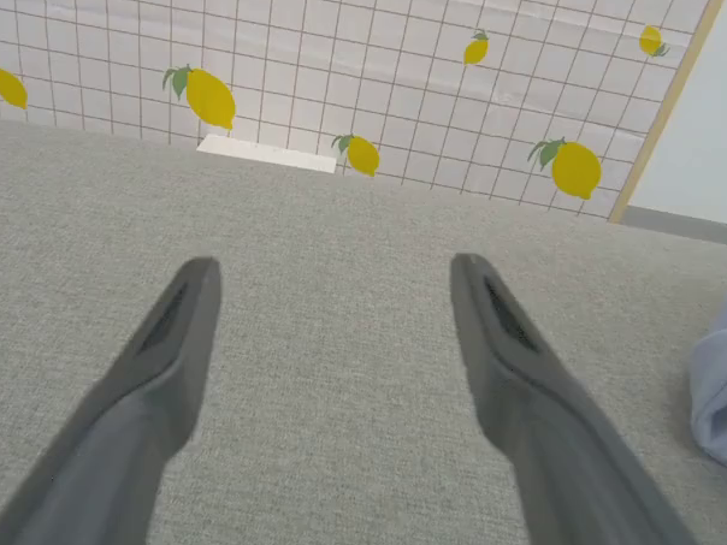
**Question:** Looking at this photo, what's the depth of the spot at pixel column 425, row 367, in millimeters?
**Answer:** 271 millimeters, roughly.

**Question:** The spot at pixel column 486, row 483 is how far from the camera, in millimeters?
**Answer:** Maybe 230 millimeters.

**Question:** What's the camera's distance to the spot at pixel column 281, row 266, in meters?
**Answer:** Roughly 0.314 meters.

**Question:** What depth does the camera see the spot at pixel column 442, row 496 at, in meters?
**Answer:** Maybe 0.222 meters.

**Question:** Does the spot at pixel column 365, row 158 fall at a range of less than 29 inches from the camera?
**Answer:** no

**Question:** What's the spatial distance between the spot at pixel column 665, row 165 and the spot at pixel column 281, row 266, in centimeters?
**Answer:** It comes to 103.9 centimeters.

